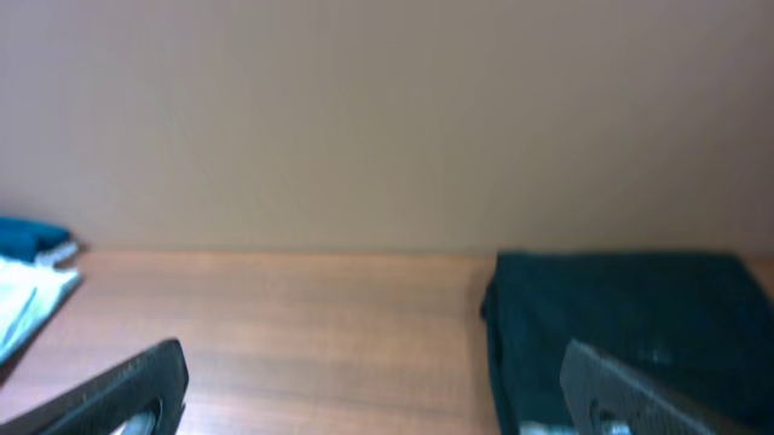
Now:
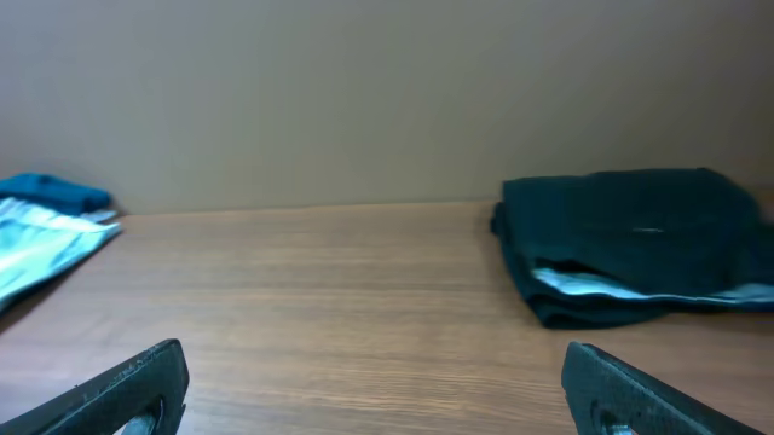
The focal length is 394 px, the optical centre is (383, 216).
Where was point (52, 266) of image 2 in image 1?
[2, 344]
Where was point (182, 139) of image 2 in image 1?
[135, 185]
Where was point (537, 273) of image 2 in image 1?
[525, 429]
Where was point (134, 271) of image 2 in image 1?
[94, 349]
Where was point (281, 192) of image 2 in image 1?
[252, 238]
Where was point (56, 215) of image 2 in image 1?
[5, 264]
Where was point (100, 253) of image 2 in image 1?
[60, 313]
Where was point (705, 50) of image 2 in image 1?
[748, 117]
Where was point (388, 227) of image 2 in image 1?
[368, 296]
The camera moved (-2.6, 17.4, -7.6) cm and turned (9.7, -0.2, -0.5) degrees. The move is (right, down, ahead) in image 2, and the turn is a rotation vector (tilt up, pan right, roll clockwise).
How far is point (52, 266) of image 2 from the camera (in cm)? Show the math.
Match in image 1: (2, 344)
Lens distortion: small
Without the rotation = (2, 344) rotated by (-9.7, 0.2, 0.5) degrees = (-25, 419)
Parallax in y = 419 - 266 = 153 px
Pixels from centre = 419 - 216 = 203 px
Depth = (focal length * move down - pixels from centre * move ahead) / parallax = (394 * 17.4 - 203 * (-7.6)) / 153 = (6855.6 - (-1542.8)) / 153 = 8398.4 / 153 = 54.9 cm
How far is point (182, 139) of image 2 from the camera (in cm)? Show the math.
Match in image 1: (135, 185)
Lens distortion: small
Without the rotation = (135, 185) rotated by (-9.7, 0.2, 0.5) degrees = (137, 250)
Parallax in y = 250 - 139 = 111 px
Pixels from centre = 250 - 216 = 34 px
Depth = (focal length * move down - pixels from centre * move ahead) / parallax = (394 * 17.4 - 34 * (-7.6)) / 111 = (6855.6 - (-258.4)) / 111 = 7114 / 111 = 64.1 cm
